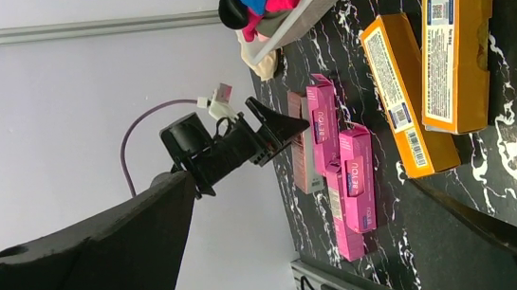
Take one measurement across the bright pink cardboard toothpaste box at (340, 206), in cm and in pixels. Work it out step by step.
True span ≈ 16.9 cm
Endpoints: (328, 164), (355, 258)
Apparent span = √((355 − 328)² + (258 − 164)²) = 98 px
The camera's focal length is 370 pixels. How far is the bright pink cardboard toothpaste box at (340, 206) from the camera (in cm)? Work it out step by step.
Distance from the camera = focal length × true span ÷ apparent span = 370 × 16.9 ÷ 98 = 63.8 cm
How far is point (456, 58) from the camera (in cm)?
33.1
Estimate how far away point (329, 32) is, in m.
0.599
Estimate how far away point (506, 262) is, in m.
0.071
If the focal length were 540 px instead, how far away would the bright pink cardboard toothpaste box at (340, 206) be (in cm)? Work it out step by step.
Distance from the camera = focal length × true span ÷ apparent span = 540 × 16.9 ÷ 98 = 93.1 cm
